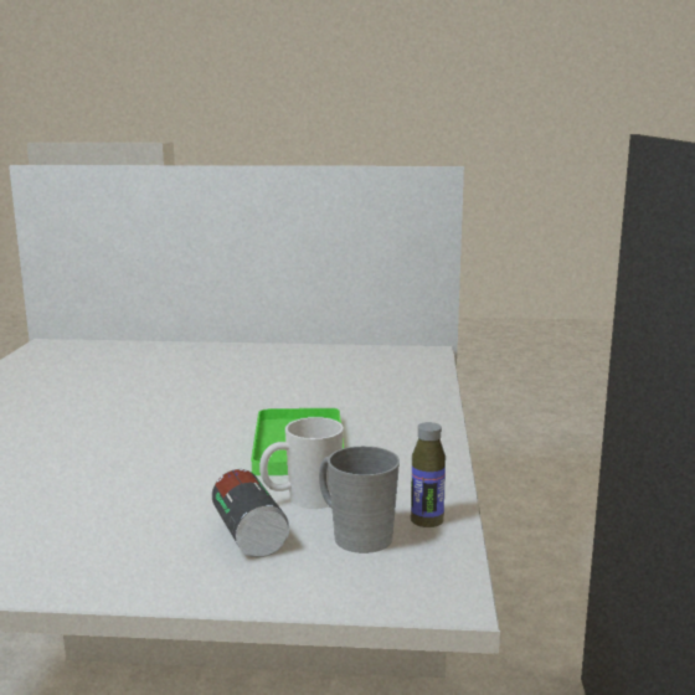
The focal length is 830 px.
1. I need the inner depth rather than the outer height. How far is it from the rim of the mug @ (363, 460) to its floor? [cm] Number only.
10
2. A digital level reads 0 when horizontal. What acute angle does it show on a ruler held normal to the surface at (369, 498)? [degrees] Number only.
4
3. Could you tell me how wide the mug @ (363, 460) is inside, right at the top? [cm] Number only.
8
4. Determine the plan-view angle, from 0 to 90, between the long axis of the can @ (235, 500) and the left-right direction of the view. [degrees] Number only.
67
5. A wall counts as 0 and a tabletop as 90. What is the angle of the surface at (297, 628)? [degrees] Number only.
2
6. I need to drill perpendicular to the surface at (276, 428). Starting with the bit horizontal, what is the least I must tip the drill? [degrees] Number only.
90
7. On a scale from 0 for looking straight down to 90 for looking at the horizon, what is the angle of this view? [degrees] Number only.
74
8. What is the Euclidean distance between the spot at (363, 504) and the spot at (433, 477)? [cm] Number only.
11
